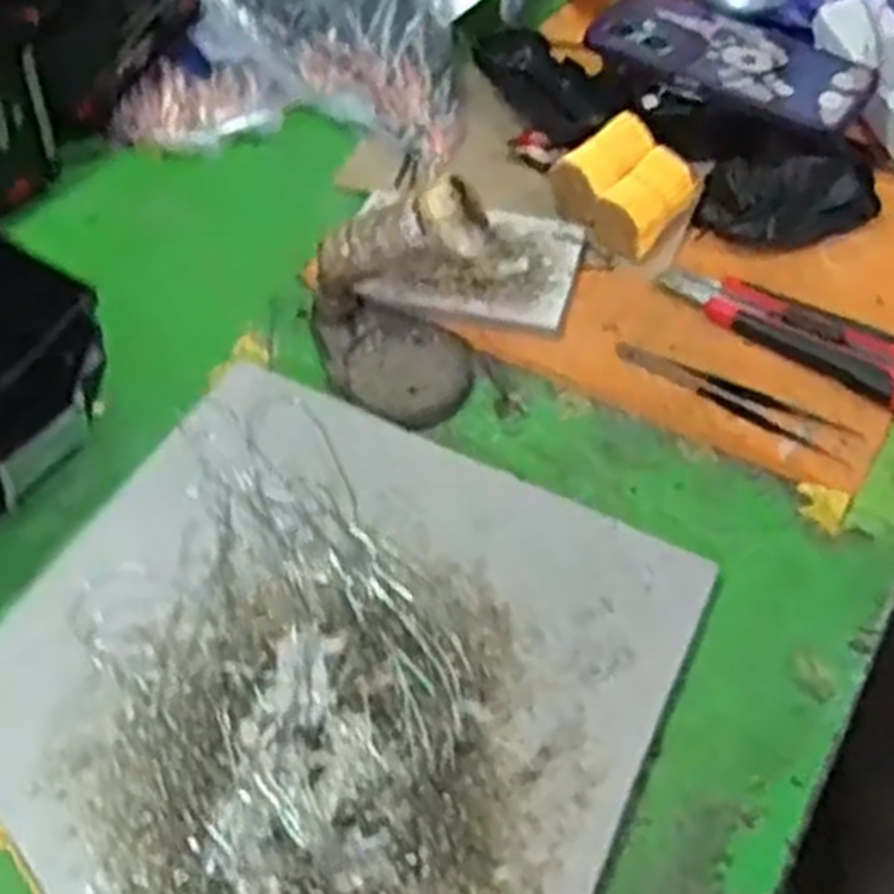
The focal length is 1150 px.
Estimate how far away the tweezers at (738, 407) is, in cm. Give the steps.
Opposite edges: (614, 349), (849, 449)
Real size across the line of sight ≈ 12.7 cm
Apparent size = √((849 − 614)² + (449 − 349)²) = 255 px
Distance from the camera = focal length × real size ÷ apparent size = 1150 × 12.7 ÷ 255 = 57.3 cm
